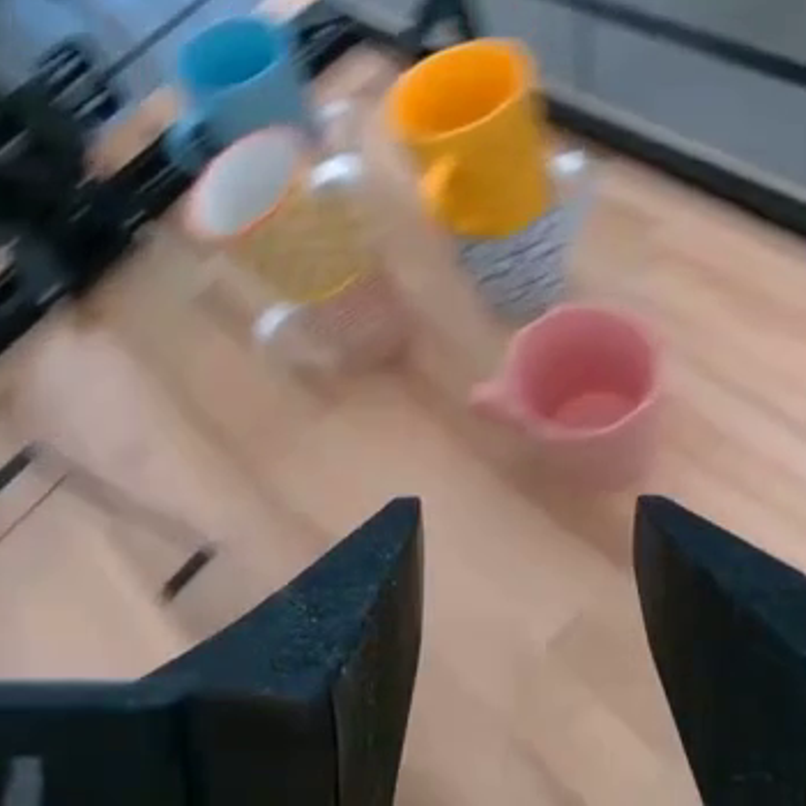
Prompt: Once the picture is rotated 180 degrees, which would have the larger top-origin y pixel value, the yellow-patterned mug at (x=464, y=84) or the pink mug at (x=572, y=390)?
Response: the yellow-patterned mug

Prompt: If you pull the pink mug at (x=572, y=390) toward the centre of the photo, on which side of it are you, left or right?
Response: left

